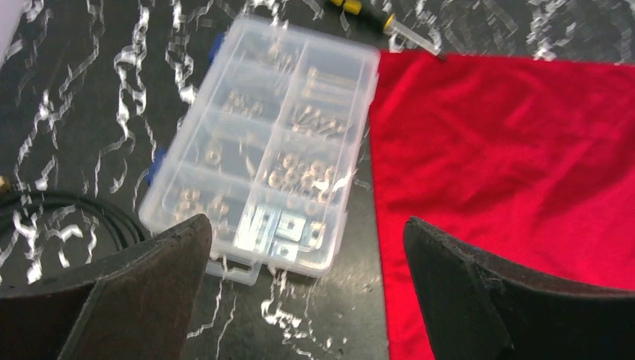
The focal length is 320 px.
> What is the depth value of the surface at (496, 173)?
11.7in
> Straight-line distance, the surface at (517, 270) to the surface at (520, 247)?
8.8in
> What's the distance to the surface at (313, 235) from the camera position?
8.7in
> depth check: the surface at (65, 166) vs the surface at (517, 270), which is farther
the surface at (65, 166)
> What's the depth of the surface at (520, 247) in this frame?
10.7in
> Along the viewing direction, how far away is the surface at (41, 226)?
9.6in
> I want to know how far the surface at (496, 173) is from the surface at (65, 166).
14.8in
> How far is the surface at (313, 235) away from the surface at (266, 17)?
10.1in
